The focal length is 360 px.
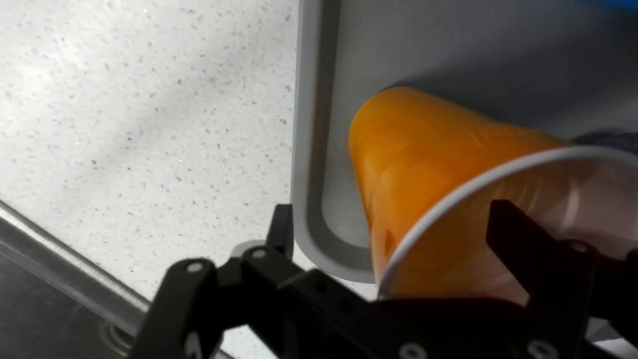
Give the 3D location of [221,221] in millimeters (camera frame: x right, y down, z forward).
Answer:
(-71, 32, 254)

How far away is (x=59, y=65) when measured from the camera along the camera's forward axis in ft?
0.66

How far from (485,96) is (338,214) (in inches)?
4.55

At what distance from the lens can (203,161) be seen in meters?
0.23

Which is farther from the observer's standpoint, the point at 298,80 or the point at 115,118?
the point at 115,118

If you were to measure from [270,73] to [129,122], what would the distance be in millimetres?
91

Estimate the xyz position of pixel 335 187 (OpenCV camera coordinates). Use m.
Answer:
(0.008, 0.008, 0.237)

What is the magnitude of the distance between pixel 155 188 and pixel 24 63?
97mm

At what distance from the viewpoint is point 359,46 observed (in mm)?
194

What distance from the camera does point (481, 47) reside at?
194mm

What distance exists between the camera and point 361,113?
0.20 m

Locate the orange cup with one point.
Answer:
[423,154]

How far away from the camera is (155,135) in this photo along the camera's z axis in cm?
22.2

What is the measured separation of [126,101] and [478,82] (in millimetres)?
201

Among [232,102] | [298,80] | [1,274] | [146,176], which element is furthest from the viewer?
[1,274]

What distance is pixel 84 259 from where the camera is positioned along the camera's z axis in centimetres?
27.1

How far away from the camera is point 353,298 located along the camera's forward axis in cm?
8.5

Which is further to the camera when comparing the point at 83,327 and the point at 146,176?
the point at 83,327
